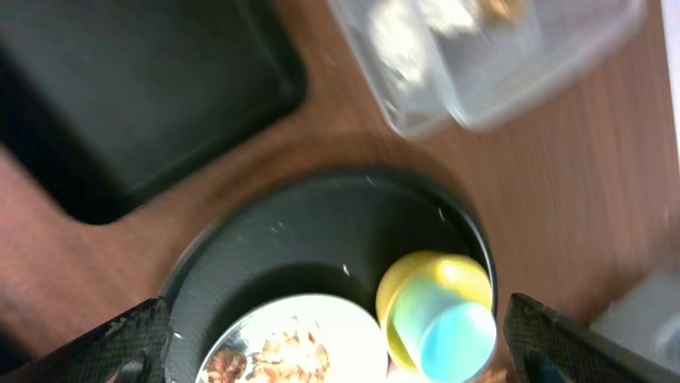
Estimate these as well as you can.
In this image, the depth of the surface at [517, 216] is roughly 40.9 centimetres.
The surface at [146, 188] sits 26.6 centimetres from the camera.
The depth of the surface at [465, 120] is 22.8 centimetres.
Straight-line distance, the surface at [649, 147] to the surface at [306, 213]: 48.4 centimetres.
